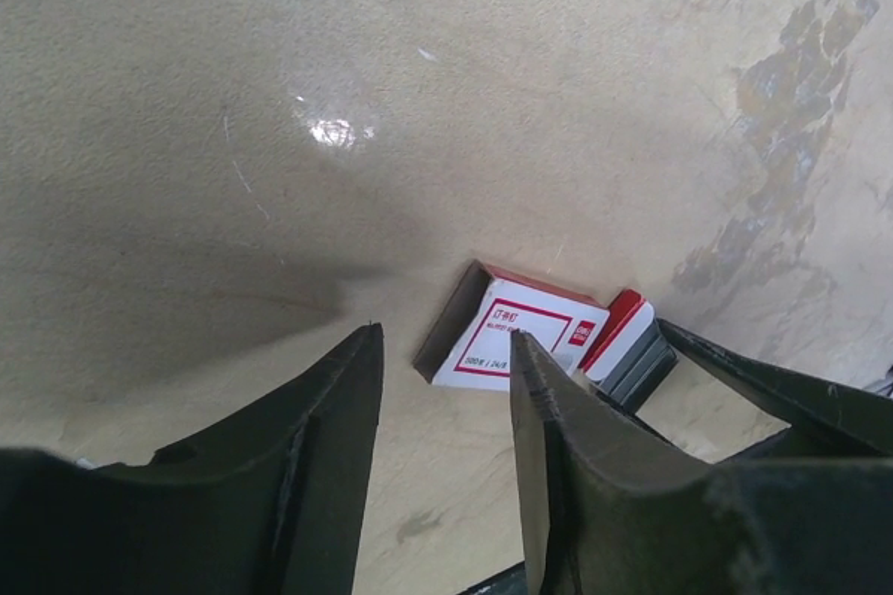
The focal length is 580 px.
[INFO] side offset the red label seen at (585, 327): 4.7 centimeters to the right
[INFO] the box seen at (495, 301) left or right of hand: right
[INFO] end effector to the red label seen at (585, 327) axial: 3.7 centimeters
